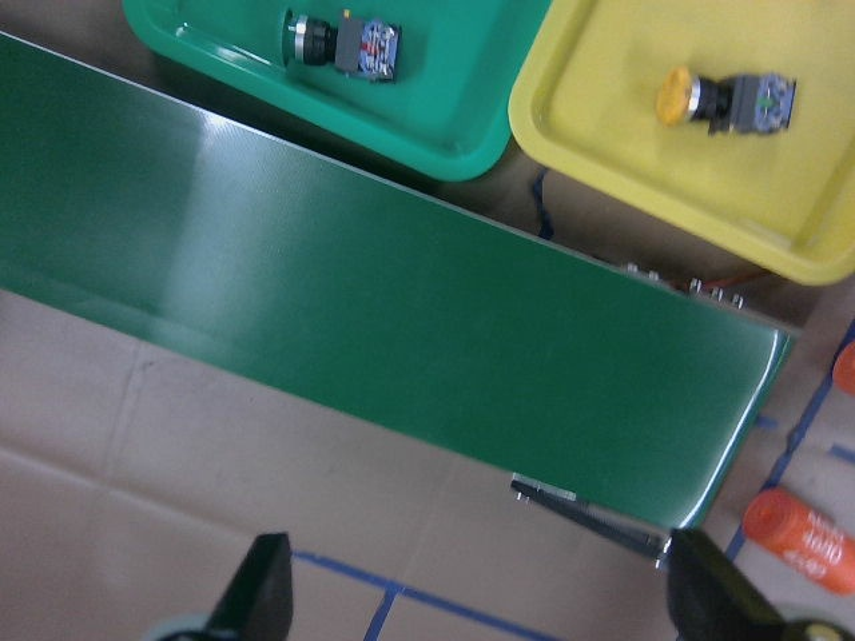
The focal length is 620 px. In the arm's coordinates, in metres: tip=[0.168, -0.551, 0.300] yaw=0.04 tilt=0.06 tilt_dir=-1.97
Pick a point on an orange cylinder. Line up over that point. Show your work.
Orange cylinder: pixel (779, 521)
Where the gripper would land: (459, 359)
Offset right in the picture ≈ 0.239 m
Offset up in the picture ≈ -0.137 m
Picture right, in the arm's axes = (cos(yaw), sin(yaw)) = (cos(0.04), sin(0.04)) = (0.999, 0.040)
Picture up, in the arm's axes = (-sin(yaw), cos(yaw)) = (-0.040, 0.999)
Move = offset right · picture right + offset up · picture up = 0.239 · (0.999, 0.040) + (-0.137) · (-0.040, 0.999) = (0.244, -0.127) m
New position = tip + move = (0.168, -0.551) + (0.244, -0.127) = (0.412, -0.678) m
Length of the move = √(0.244² + (-0.127)²) = 0.275 m
Lined up to begin with (within 0.02 m)? 0.275 ≥ 0.02, so no
